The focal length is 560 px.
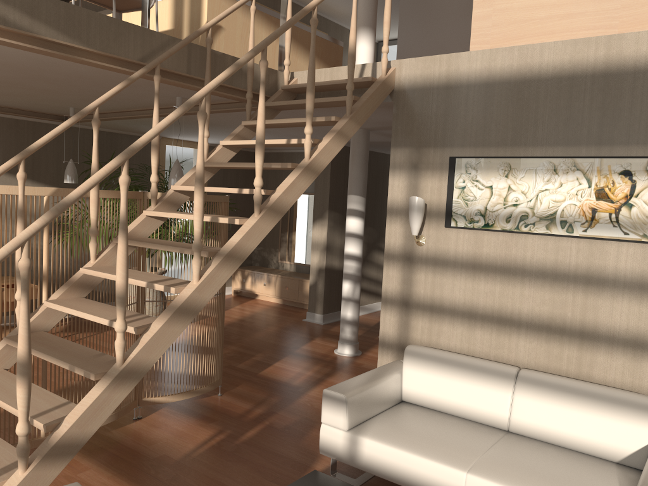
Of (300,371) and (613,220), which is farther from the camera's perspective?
(300,371)

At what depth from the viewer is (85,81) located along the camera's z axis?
444 centimetres

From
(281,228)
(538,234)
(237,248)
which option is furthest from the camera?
(281,228)

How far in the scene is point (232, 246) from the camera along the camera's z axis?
2959 mm

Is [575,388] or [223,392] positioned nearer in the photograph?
[575,388]

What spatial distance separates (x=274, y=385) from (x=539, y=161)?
288 cm

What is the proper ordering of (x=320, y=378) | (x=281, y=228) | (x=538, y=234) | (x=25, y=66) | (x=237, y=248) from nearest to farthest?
(x=237, y=248), (x=538, y=234), (x=25, y=66), (x=320, y=378), (x=281, y=228)

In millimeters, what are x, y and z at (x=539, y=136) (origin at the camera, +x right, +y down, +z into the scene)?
(1354, -670, 3526)

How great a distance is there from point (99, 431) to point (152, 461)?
0.62 m

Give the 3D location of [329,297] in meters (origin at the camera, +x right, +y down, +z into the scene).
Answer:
(0.07, 0.73, 7.52)

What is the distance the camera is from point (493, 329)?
12.3ft

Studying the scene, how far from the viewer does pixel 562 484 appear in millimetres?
2609

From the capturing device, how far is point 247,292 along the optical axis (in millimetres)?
8954

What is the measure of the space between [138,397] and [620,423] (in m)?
3.10

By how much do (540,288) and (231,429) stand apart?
231 cm

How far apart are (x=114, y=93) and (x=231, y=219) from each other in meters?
1.10

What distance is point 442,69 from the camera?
3900 mm

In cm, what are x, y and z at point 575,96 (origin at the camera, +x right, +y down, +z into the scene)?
(152, -89, 339)

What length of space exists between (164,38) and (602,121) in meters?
2.82

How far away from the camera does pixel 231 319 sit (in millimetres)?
7398

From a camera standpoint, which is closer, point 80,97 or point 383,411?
point 383,411

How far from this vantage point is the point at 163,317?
2673mm

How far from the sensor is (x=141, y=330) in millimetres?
2627
